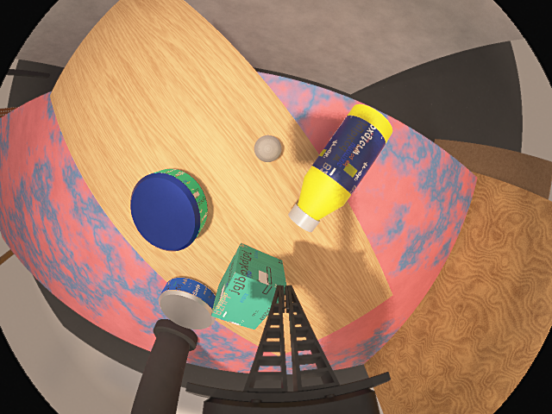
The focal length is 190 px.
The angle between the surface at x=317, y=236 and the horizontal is 0°.
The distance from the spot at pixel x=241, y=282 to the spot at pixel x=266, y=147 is 124 millimeters.
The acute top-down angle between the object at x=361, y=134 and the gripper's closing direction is 57°.
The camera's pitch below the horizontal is 71°.
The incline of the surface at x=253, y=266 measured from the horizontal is 90°.
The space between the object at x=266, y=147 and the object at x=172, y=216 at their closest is 67 millimeters.
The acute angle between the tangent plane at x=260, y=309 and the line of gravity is 90°.
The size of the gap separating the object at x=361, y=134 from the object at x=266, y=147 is 30 millimeters.
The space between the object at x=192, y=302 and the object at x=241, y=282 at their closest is 14 millimeters.
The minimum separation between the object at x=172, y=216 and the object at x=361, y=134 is 84 millimeters.
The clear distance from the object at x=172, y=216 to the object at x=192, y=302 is 59 millimeters.
